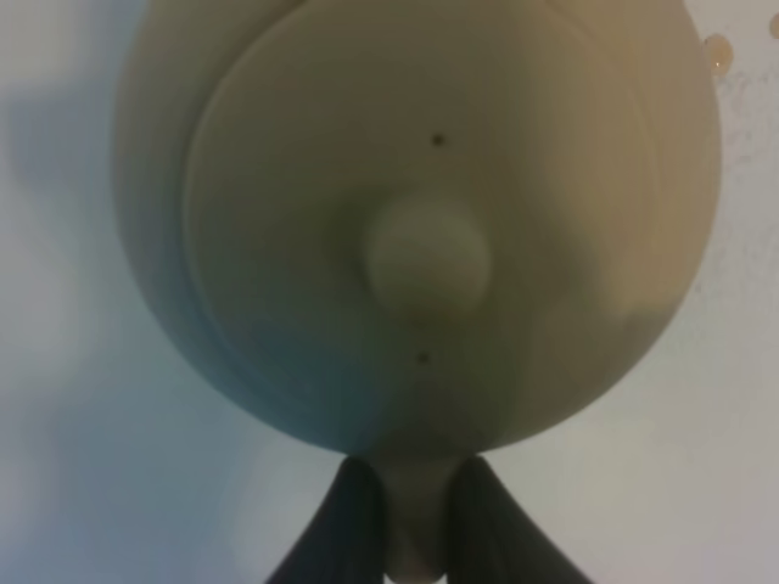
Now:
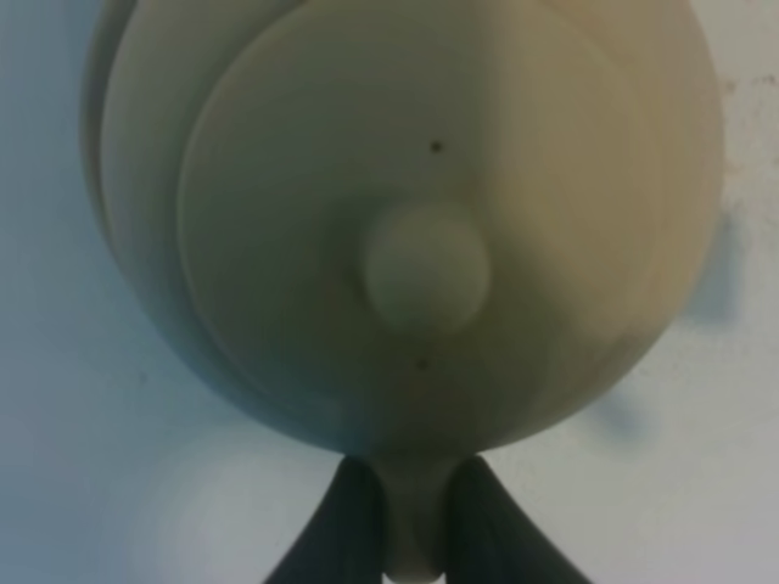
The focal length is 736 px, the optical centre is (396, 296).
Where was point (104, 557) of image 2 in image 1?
[212, 498]
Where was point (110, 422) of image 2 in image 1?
[209, 398]
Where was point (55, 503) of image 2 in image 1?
[175, 460]
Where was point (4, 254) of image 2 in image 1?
[125, 282]
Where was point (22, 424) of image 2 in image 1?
[147, 403]
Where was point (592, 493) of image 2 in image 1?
[574, 429]
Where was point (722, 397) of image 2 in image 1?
[669, 347]
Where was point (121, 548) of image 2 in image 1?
[224, 490]
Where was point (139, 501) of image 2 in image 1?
[234, 455]
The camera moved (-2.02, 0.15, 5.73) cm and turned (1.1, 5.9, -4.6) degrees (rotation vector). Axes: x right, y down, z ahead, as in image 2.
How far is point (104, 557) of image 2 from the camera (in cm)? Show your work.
Match in image 1: (212, 498)
Lens distortion: small
Corrected for the turn = (212, 498) rotated by (-1.1, -5.9, 4.6) degrees = (111, 501)
Disparity in y = 501 − 557 = -56 px
Pixels from centre = 501 − 296 = 205 px
Depth = (focal length × move down − pixels from centre × move ahead) ÷ disparity = (736 × 0.15 − 205 × 5.73) ÷ (-56) = (110.4 − 1174.65) ÷ (-56) = -1064.25 ÷ (-56) = 19.0 cm
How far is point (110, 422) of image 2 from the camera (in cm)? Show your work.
Match in image 1: (209, 398)
Lens distortion: small
Corrected for the turn = (209, 398) rotated by (-1.1, -5.9, 4.6) degrees = (117, 397)
Disparity in y = 397 − 422 = -25 px
Pixels from centre = 397 − 296 = 101 px
Depth = (focal length × move down − pixels from centre × move ahead) ÷ disparity = (736 × 0.15 − 101 × 5.73) ÷ (-25) = (110.4 − 578.73) ÷ (-25) = -468.33 ÷ (-25) = 18.7 cm
